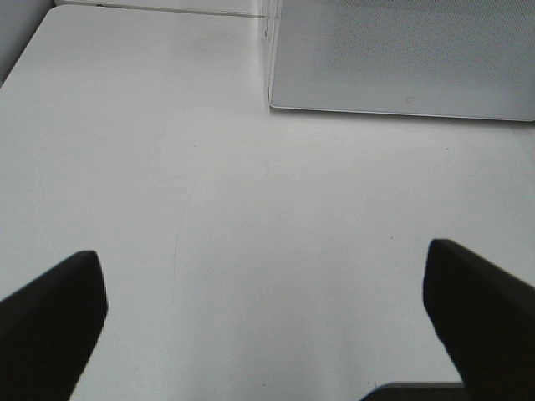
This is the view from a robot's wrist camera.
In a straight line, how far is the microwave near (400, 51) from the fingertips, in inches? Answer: 16.6
